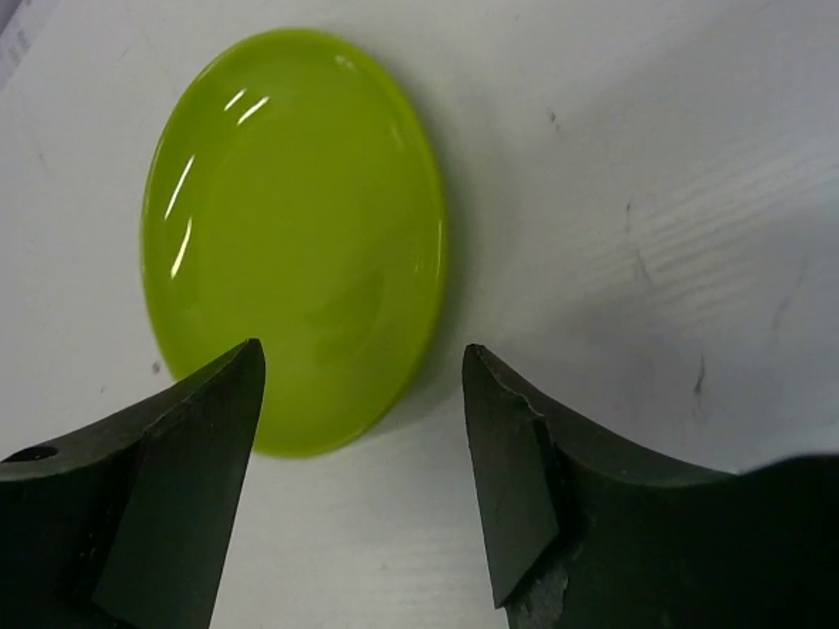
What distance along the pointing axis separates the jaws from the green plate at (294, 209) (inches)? It's 2.9 inches.
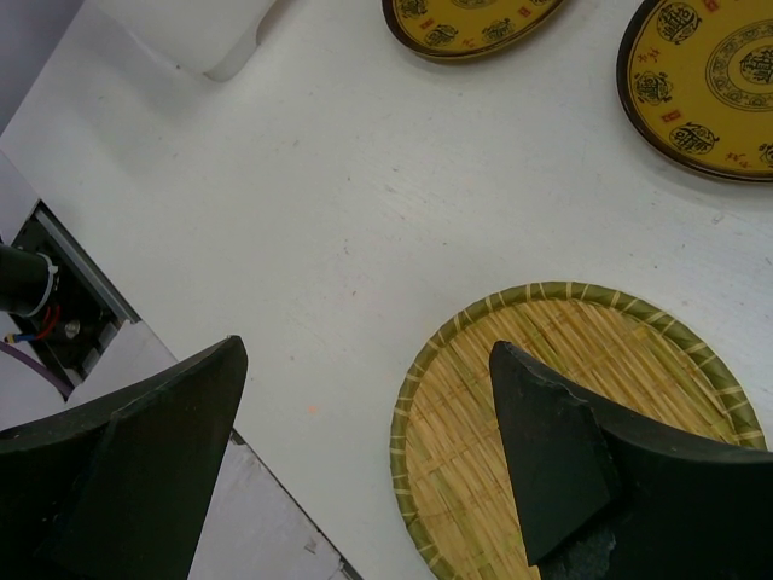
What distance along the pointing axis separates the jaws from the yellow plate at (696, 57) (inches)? It's 7.6 inches.
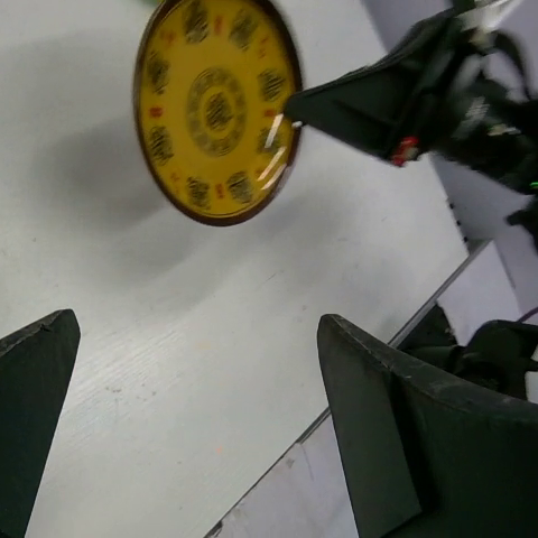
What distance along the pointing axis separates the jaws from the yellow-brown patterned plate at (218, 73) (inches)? It's 7.9 inches.
